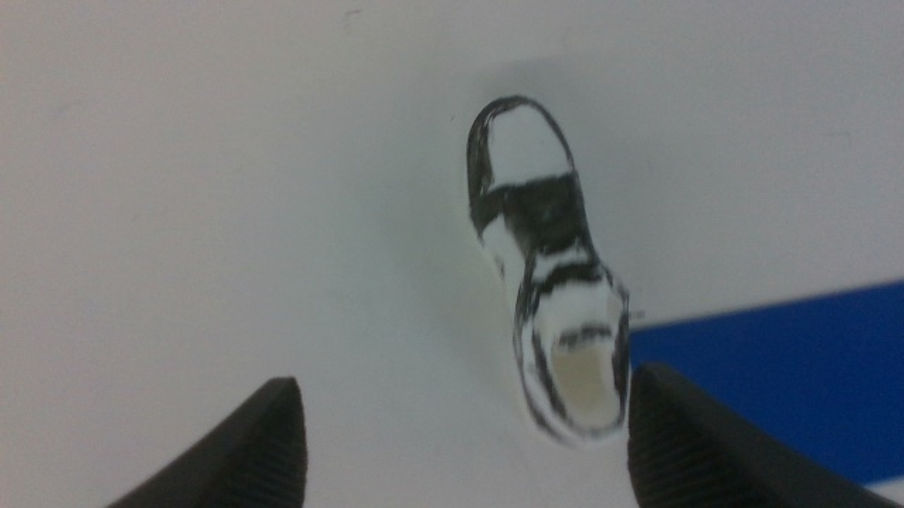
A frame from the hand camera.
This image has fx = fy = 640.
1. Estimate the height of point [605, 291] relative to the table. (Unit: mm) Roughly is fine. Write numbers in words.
seventy-two millimetres
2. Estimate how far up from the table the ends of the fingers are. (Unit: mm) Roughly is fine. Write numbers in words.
one hundred ninety-seven millimetres
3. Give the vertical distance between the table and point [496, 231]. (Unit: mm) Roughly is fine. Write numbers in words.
thirty-eight millimetres
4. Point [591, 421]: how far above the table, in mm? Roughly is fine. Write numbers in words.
fifty-seven millimetres
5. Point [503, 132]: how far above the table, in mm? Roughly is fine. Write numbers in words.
thirty-seven millimetres
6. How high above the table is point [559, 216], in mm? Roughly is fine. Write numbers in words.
fifty-seven millimetres
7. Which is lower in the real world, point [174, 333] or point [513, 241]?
point [174, 333]
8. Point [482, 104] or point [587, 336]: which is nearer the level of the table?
point [482, 104]
